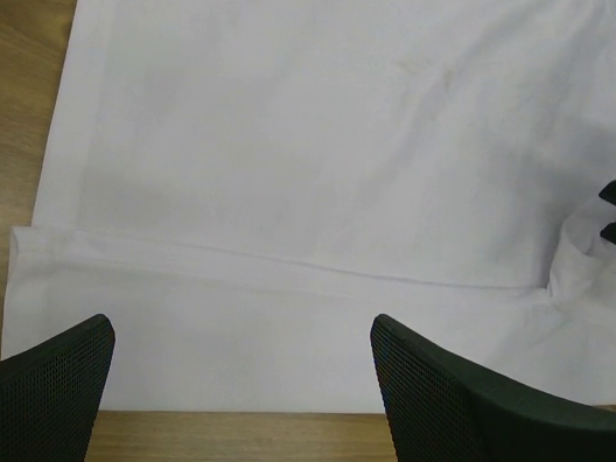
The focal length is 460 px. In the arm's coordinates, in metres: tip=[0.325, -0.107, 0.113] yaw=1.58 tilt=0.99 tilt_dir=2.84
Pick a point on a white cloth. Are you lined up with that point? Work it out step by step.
White cloth: at (285, 163)
Spot straight below the gripper: (168, 312)
Offset right in the image ≈ 0.068 m
Offset up in the image ≈ 0.084 m
Image right, in the arm's axes = (cos(yaw), sin(yaw)) = (cos(1.58), sin(1.58)) = (-0.009, 1.000)
Image up, in the arm's axes = (-sin(yaw), cos(yaw)) = (-1.000, -0.009)
Move = offset right × image right + offset up × image up = 0.068 × (-0.009, 1.000) + 0.084 × (-1.000, -0.009) = (-0.085, 0.067) m
Goal = tip + move = (0.325, -0.107) + (-0.085, 0.067) = (0.240, -0.040) m
Length of the move = √((-0.085)² + 0.067²) = 0.108 m
Lined up (within 0.02 m)? 0.108 ≥ 0.02, so no
